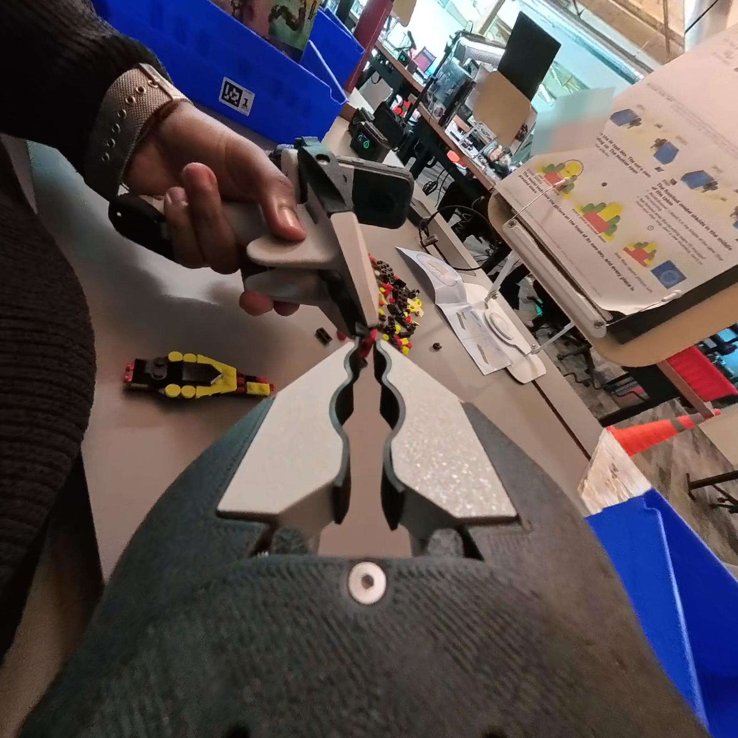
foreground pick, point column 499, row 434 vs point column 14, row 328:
point column 499, row 434
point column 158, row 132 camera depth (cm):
18.3
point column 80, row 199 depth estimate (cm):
23.5
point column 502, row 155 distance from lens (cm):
196.3
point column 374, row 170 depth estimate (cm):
23.8
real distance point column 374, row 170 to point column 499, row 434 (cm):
23.2
